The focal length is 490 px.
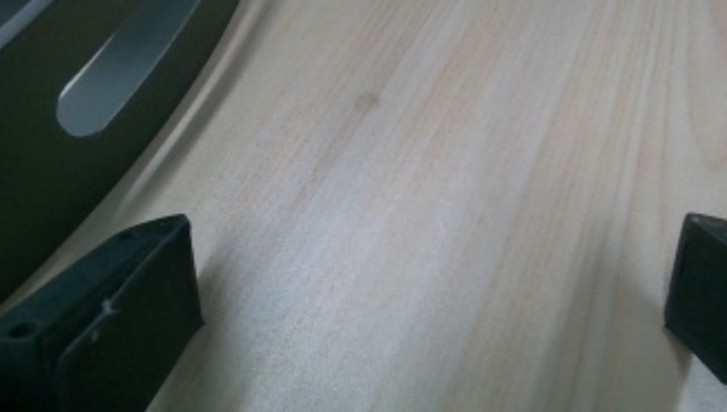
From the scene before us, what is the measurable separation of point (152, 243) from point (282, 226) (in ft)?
0.126

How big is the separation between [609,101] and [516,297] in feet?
0.193

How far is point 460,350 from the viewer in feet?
0.312

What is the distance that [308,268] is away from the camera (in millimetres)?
103

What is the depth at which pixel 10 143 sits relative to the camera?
8.4 centimetres

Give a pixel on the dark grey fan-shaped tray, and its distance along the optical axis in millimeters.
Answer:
(12, 76), 80 millimeters

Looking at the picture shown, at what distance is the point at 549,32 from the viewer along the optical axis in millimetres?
130

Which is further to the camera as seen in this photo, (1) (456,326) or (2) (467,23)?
(2) (467,23)

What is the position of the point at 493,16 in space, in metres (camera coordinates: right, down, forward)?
(0.037, -0.053, 0.133)

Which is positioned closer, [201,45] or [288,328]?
[288,328]

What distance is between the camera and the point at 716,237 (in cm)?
7.4

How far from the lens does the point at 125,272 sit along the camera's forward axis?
64 mm

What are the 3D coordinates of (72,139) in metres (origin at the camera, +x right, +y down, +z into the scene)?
(-0.056, -0.013, 0.096)

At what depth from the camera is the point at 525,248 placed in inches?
4.08

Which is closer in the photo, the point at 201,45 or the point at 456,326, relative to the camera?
the point at 456,326

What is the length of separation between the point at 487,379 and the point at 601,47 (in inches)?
3.67

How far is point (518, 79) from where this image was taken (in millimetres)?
124

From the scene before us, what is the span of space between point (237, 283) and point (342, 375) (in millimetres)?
29
